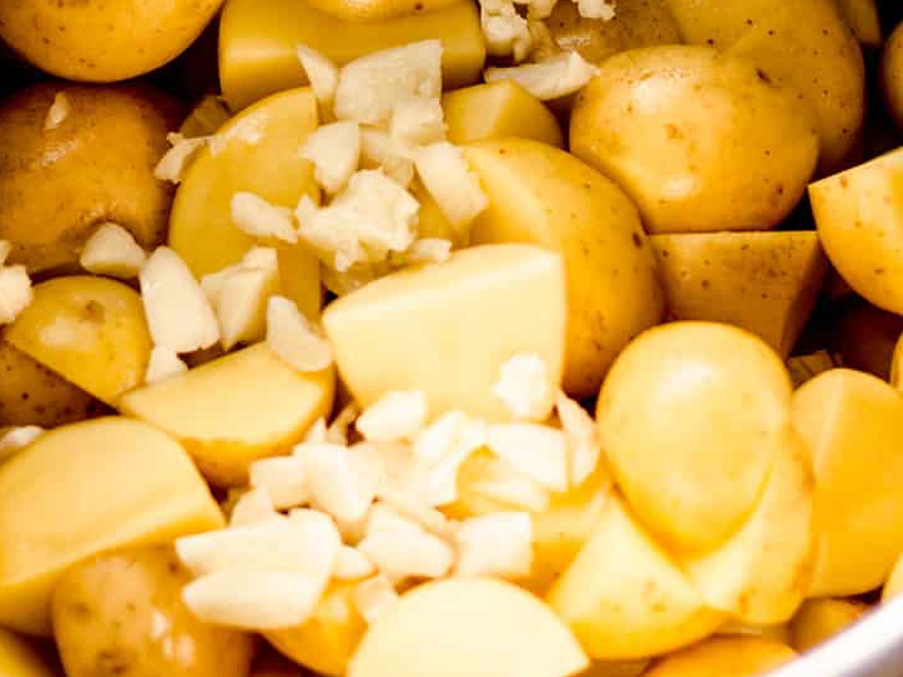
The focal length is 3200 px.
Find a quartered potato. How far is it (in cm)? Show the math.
Position in the image: (339, 39)
Opposite edges: (220, 33), (481, 39)
Apparent size = √((481 − 220)² + (39 − 33)²) = 261 px
Actual size ≈ 4.6 cm
Distance = focal length × actual size / apparent size = 3200 × 4.6 / 261 = 56.4 cm
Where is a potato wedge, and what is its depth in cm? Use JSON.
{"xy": [81, 512], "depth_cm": 49.3}
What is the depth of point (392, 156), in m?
0.545
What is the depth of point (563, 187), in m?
0.530
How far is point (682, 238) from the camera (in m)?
0.540
